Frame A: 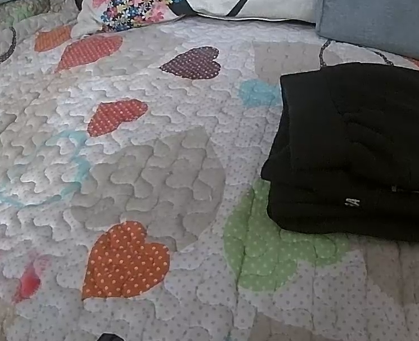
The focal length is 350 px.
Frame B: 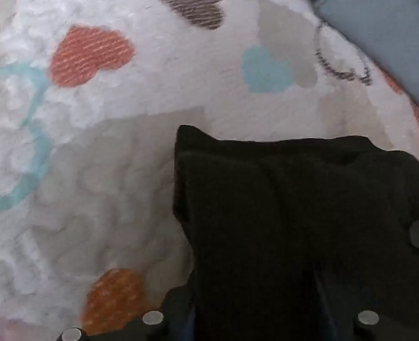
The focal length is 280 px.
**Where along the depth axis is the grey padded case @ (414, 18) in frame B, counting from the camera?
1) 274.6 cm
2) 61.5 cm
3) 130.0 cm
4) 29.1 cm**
4)

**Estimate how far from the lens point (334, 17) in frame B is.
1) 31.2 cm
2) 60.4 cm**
1)

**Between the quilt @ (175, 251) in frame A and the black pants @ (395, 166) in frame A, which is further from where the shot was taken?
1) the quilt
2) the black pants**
1)

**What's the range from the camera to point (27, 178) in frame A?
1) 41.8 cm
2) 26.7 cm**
2)

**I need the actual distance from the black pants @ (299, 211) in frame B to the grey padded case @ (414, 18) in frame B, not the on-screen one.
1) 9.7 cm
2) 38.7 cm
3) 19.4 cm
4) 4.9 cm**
2)

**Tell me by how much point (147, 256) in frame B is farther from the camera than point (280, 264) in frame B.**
2.2 cm

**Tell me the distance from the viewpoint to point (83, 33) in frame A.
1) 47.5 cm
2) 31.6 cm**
1)

